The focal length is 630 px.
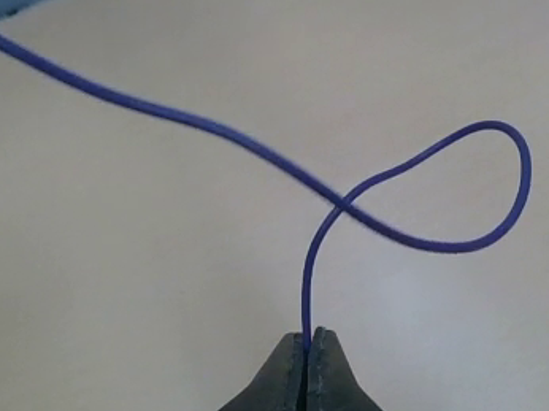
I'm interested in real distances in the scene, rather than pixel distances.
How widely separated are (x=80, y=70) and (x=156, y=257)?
0.627 ft

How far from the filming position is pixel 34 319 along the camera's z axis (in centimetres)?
37.0

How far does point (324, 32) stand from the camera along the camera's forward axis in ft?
1.461

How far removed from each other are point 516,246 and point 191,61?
267mm

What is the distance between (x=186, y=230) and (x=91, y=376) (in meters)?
0.098

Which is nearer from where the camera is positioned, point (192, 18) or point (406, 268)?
point (406, 268)

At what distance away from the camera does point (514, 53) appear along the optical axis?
0.390 metres

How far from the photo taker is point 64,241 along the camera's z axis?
1.307ft

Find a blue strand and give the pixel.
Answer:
(341, 205)

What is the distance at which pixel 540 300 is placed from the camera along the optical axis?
0.965ft

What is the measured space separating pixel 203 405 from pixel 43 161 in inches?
8.73

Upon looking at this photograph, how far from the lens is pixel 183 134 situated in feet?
1.391

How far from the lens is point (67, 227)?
404 mm

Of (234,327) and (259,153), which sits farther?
(259,153)

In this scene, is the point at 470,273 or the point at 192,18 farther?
the point at 192,18

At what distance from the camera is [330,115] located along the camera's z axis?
40.0 centimetres

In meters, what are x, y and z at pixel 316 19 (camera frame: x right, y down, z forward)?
(0.031, -0.130, 0.455)

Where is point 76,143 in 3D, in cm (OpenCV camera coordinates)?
(-13.3, -4.1, 44.6)
